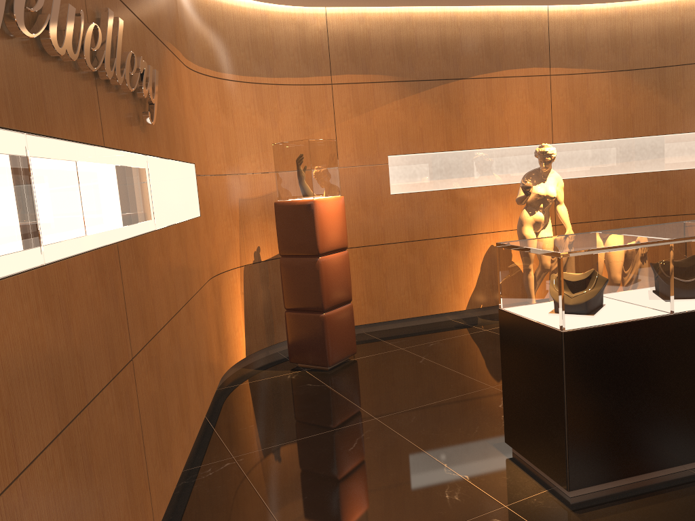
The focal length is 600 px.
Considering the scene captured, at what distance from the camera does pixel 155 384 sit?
117 inches

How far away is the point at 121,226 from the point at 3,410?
1.25 m

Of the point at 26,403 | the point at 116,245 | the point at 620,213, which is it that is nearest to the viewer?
the point at 26,403

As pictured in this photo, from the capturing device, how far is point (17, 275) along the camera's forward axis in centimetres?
167

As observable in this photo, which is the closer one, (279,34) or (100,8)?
(100,8)

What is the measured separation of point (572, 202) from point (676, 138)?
135cm

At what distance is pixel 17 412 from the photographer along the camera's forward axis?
1.60 metres

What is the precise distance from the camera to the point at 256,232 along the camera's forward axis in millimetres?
5668

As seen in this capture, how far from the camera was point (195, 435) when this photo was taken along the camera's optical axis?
3.78 m

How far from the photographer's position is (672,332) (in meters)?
2.97

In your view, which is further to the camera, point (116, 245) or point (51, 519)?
point (116, 245)

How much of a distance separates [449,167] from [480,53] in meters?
1.25

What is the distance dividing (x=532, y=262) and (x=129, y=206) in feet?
6.46

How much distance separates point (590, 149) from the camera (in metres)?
6.84

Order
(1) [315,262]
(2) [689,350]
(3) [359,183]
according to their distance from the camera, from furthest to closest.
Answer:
(3) [359,183], (1) [315,262], (2) [689,350]

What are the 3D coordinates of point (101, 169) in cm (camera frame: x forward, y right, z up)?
(247, -101, 37)

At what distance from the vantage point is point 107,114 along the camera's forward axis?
259 cm

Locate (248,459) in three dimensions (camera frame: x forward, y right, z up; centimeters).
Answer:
(367, -61, -121)

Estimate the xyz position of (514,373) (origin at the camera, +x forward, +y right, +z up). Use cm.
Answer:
(329, 91, -62)

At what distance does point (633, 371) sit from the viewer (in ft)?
9.64

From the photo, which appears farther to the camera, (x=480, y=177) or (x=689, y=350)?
(x=480, y=177)

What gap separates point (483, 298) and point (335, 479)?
3.83 m

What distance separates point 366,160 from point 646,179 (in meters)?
3.30
